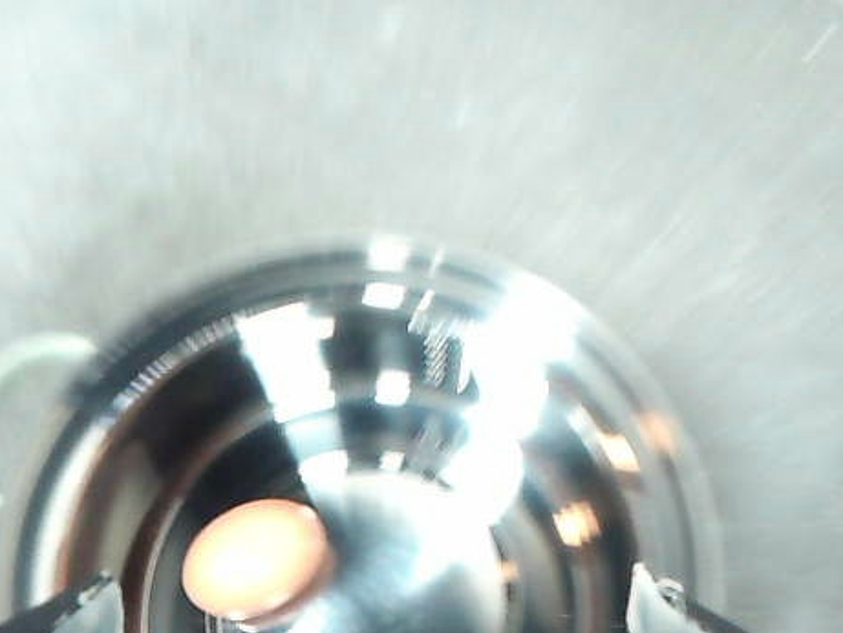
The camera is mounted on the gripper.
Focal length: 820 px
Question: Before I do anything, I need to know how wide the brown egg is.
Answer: 0.042 metres.

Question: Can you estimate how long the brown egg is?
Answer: 0.060 metres.

